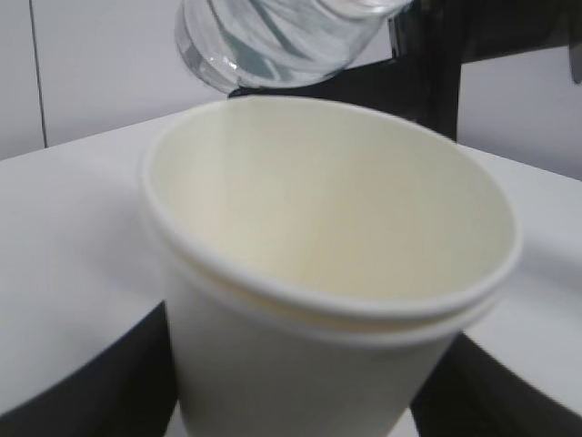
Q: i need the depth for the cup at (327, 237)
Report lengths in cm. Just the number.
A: 12.9
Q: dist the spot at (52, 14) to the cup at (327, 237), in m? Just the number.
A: 0.373
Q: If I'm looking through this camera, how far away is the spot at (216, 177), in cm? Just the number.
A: 10.7
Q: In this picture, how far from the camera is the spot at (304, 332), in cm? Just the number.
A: 6.1
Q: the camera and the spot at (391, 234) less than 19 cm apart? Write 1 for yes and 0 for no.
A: 1
